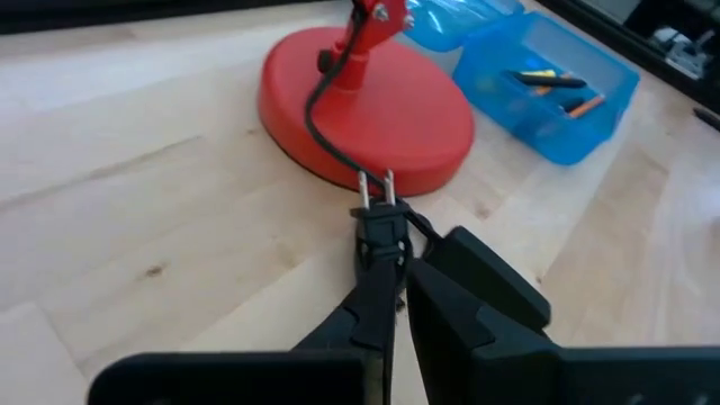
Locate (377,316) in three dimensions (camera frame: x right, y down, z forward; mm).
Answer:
(3, 21, 69)

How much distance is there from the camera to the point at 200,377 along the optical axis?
0.04 meters

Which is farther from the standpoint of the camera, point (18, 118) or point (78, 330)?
point (18, 118)

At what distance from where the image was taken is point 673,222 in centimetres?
29.9

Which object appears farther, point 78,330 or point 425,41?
point 425,41

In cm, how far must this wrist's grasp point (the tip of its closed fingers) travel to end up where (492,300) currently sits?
8.2

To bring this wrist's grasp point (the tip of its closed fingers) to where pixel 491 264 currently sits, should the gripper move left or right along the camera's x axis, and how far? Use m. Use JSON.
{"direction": "right", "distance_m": 0.049}

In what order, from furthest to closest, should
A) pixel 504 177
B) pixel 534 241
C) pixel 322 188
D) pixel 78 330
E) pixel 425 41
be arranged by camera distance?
pixel 425 41 → pixel 504 177 → pixel 534 241 → pixel 322 188 → pixel 78 330

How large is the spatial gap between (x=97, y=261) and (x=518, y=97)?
28.5cm

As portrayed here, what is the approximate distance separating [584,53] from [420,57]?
0.25 m

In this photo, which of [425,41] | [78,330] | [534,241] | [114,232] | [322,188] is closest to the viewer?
[78,330]

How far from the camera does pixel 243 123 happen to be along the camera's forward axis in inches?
8.47

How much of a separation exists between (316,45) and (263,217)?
13.1cm

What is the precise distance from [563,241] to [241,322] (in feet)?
0.67

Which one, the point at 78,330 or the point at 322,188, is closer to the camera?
the point at 78,330

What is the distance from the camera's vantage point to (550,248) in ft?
0.76

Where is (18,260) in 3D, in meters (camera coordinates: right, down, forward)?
(-0.129, 0.020, 0.135)

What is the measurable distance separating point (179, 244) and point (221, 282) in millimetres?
26

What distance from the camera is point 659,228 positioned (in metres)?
0.29

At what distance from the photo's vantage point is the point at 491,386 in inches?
2.03

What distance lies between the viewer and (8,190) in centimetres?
14.9

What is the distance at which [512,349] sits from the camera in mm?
56

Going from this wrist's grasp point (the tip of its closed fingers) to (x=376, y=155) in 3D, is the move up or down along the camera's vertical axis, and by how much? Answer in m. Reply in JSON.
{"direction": "up", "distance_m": 0.046}

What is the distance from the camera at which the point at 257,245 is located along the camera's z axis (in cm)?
16.9

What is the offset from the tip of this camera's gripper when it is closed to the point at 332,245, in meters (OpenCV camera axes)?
(-0.025, 0.001, 0.072)

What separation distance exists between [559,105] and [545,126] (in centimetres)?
10.8

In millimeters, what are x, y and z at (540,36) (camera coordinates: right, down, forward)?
(207, -197, 420)
